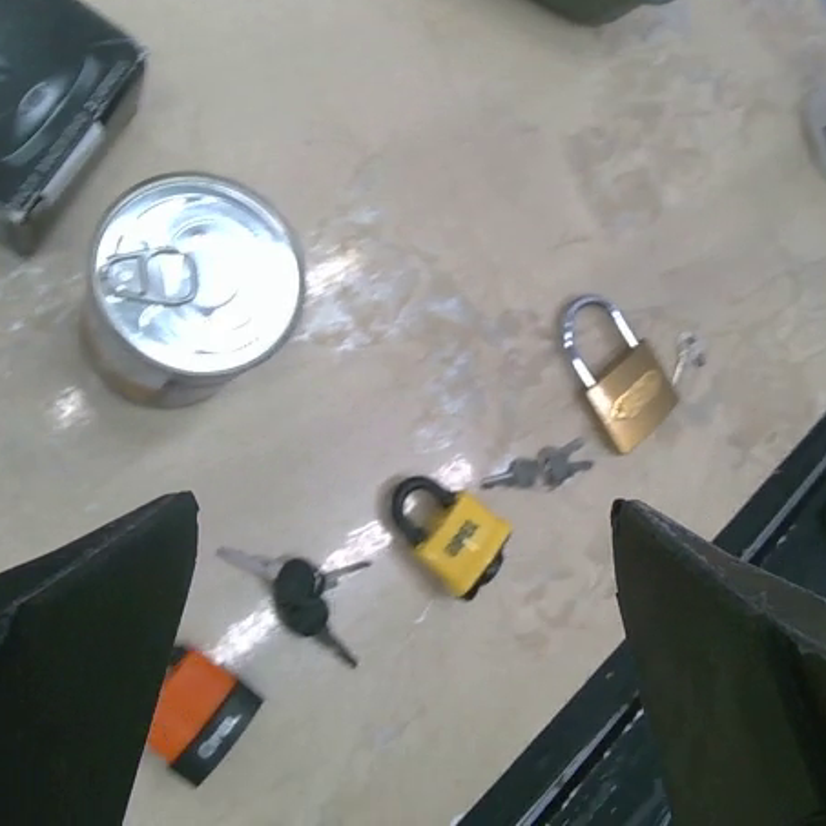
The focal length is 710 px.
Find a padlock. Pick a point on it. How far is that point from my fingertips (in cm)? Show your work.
Where the fingertips would meet: pixel (400, 511), depth ≈ 14.8 cm
Padlock: pixel (458, 547), depth ≈ 37.5 cm
Forward = object depth - fingertip depth = 37.5 - 14.8 = 22.7 cm
Right of the fingertips ≈ 1.8 cm
Down from the fingertips ≈ 5.7 cm
Total distance = √(forward² + right² + down²) = √(22.7² + 1.8² + 5.7²) = 23.5 cm
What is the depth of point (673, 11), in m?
0.560
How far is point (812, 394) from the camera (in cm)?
58.0
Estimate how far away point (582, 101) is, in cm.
49.9
